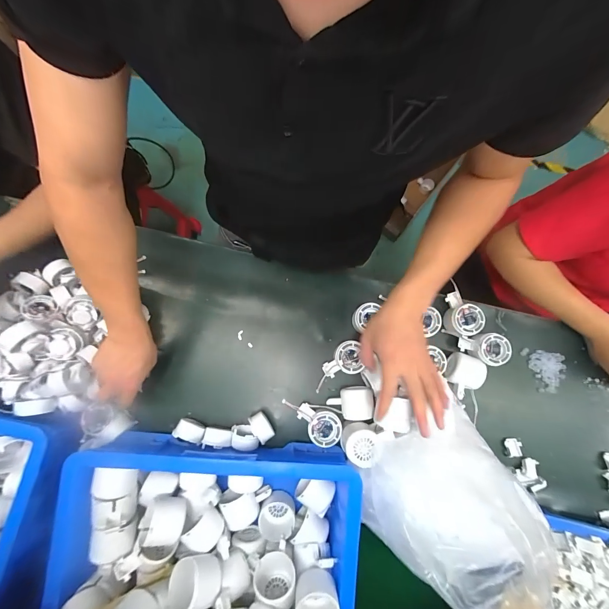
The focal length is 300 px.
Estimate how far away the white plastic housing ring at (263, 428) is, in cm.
53.4
